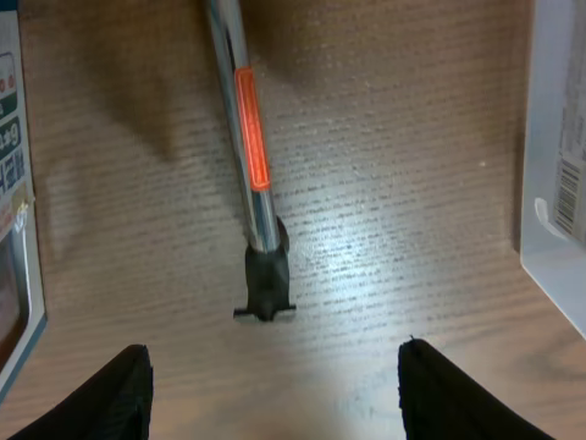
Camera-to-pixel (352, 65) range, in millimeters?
139

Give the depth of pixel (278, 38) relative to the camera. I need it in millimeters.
132

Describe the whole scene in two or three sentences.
A shiny metal rod with an orange-red strip and a black end piece lies on a wooden surface. Parts of other items show at the left and right edges, including a pale one on the right with a barcode. Two dark gripper fingers reach in from the bottom of the view.

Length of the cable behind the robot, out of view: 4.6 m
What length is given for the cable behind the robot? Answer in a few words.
4.6 m

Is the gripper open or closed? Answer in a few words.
It is open.

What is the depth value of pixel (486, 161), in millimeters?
163

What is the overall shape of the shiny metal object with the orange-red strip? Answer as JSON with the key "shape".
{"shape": "long, thin rod"}

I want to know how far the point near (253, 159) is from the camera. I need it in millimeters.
112

